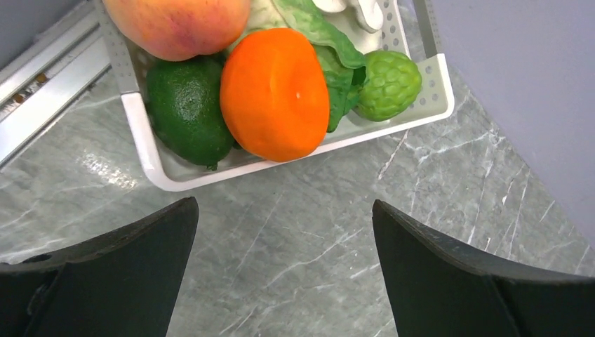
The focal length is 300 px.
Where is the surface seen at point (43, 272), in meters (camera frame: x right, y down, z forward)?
(-0.051, 0.020, 0.060)

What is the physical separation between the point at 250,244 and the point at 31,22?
251 millimetres

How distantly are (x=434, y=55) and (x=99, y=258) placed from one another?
33.1cm

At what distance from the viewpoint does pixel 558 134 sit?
1.456 feet

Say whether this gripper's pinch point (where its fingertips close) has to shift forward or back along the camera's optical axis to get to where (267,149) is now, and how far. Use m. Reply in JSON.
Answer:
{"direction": "forward", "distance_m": 0.039}

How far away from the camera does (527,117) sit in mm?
448

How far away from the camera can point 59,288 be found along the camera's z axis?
6.3cm

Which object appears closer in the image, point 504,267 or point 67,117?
point 504,267

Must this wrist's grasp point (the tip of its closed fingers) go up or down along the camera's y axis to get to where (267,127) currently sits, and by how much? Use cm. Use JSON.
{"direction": "up", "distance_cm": 4.2}

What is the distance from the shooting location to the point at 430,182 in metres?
0.407

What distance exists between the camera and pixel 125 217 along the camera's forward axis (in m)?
0.247

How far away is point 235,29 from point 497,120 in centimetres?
47.4

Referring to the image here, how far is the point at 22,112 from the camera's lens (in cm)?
22.8

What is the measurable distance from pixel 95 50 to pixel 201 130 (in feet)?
0.458

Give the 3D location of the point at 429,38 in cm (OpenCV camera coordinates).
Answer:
(13.6, -13.5, 30.7)

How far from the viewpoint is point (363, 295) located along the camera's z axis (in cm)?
34.6

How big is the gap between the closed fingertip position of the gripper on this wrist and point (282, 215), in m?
0.162

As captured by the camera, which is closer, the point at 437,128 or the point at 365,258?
the point at 365,258

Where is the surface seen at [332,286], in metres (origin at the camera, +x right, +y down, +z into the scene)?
(0.039, 0.126, 0.329)

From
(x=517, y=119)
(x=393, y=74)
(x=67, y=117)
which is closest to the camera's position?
(x=67, y=117)

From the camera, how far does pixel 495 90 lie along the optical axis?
1.455ft

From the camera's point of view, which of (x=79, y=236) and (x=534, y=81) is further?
(x=534, y=81)

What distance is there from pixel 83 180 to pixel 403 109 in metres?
0.298

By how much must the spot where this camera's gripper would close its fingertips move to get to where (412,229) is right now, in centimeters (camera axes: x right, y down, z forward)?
(4.6, 0.3, -4.6)

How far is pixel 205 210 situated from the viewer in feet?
0.904

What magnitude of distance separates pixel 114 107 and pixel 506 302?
0.282 metres

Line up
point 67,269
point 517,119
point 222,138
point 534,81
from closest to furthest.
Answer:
1. point 67,269
2. point 222,138
3. point 534,81
4. point 517,119
